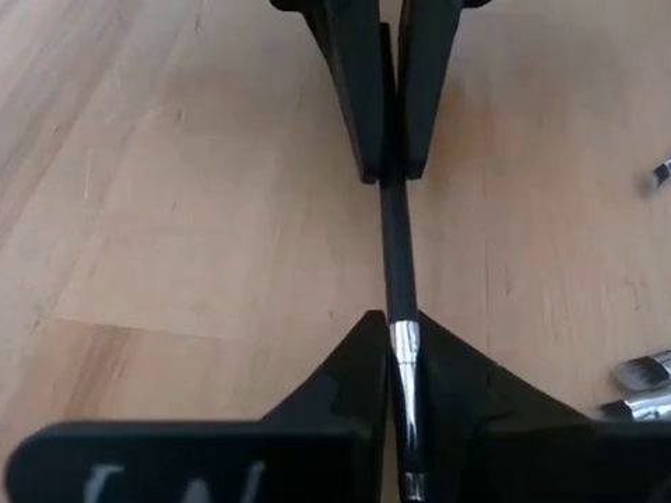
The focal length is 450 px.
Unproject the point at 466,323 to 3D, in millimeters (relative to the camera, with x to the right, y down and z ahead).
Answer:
(33, 18, 113)

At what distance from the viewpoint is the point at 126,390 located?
107 mm

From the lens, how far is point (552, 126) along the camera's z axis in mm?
143

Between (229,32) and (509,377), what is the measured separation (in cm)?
15.3

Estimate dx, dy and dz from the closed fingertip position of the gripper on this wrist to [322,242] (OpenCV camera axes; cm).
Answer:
(-1.8, -2.3, 1.6)

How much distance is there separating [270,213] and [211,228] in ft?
0.055

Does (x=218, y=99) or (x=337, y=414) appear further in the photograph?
(x=218, y=99)

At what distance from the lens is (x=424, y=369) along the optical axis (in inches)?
3.29

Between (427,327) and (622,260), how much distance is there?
67mm

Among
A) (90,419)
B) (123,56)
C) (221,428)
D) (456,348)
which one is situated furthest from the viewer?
(123,56)

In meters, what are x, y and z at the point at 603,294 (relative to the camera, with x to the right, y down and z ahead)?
(0.071, 0.011, 0.116)

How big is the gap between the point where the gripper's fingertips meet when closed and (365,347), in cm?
2.7

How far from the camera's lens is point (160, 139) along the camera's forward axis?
0.143m

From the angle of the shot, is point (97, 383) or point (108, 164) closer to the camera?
point (97, 383)

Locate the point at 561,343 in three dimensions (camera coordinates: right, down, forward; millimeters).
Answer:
(57, 23, 110)

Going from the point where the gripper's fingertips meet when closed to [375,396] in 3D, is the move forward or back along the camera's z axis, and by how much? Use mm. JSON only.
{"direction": "back", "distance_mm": 43}

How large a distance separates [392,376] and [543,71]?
125 millimetres

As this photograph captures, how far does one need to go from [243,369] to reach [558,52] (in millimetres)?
152

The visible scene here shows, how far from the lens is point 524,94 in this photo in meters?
0.150

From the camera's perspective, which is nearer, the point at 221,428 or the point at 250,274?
the point at 221,428

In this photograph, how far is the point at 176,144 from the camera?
142 mm

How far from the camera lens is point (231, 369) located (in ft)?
0.358

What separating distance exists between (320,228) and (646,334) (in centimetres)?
8.9

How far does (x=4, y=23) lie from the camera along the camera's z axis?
17.0 centimetres

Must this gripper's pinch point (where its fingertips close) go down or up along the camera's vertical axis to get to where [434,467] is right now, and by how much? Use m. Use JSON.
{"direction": "down", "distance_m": 0.019}

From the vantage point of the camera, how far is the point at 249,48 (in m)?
0.162

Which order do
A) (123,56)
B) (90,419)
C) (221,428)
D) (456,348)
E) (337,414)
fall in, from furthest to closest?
1. (123,56)
2. (90,419)
3. (456,348)
4. (337,414)
5. (221,428)
